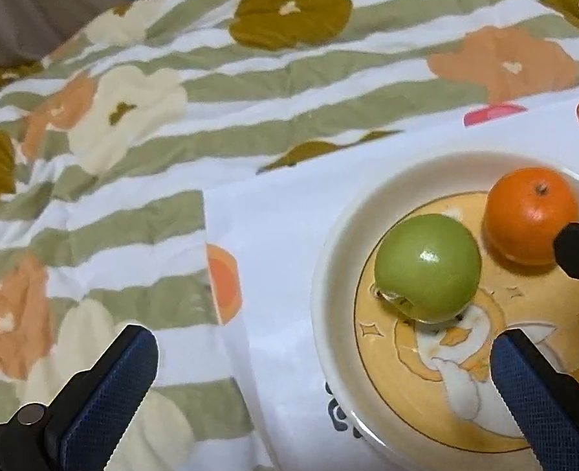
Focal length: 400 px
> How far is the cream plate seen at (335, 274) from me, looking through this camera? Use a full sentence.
The camera is separated from the cream plate seen at (335, 274) by 209 millimeters.
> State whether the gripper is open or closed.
Open
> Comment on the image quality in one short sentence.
The scene is evenly lit and fairly clear, though slightly soft in detail.
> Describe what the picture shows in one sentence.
A gripper is above a table with a striped floral cloth, where a cream-rimmed plate holds a round green fruit and an orange one.
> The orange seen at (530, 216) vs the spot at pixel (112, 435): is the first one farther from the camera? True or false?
true
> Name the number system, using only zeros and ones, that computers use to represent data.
Binary
